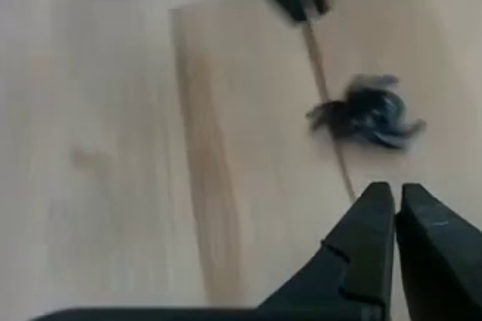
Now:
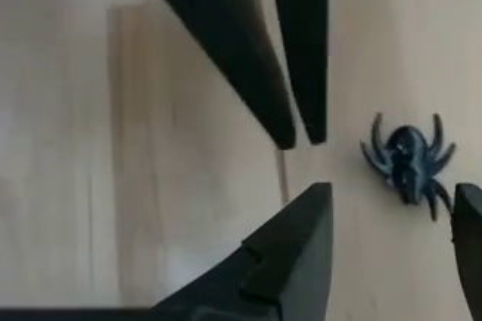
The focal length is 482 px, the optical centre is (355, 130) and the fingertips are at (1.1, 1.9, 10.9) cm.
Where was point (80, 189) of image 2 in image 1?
[160, 156]
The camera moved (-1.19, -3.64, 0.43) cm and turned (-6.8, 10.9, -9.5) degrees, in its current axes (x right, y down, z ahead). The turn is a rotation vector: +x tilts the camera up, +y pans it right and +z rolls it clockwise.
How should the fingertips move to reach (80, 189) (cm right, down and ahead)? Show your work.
Same point in image 1: (160, 156)
Lens distortion: small
Corrected for the turn = (160, 156) rotated by (6.8, -10.9, 9.5) degrees = (45, 54)
Parallax in y = 54 - 189 = -135 px
Pixels from centre = 54 - 130 = -76 px
Depth = (focal length × move down - pixels from centre × move ahead) / parallax = (482 × (-3.64) - (-76) × 0.43) / (-135) = (-1754.48 - (-32.68)) / (-135) = -1721.8 / (-135) = 12.8 cm
Right of the camera = (x - centre x) × depth / focal length = (80 - 355) × 12.8 / 482 = -7.3 cm
Down from the camera = (y - centre y) × depth / focal length = (189 - 130) × 12.8 / 482 = 1.6 cm
Offset = (right, down, depth) - fingertips = (-7.3, 1.6, 12.8) - (1.1, 1.9, 10.9) = (-8.4, -0.3, 1.9) cm
Between the fingers? no
